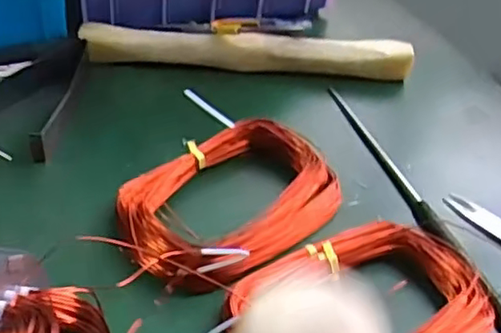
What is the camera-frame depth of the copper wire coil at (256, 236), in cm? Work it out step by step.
Opposite edges: (133, 259), (319, 151)
Physical size across the view ≈ 16.8 cm
Size in the image = √((319 - 133)² + (259 - 151)²) = 215 px
Focal length ≈ 620 px
Distance from the camera = focal length · physical size / size in the image = 620 · 16.8 / 215 = 48.4 cm
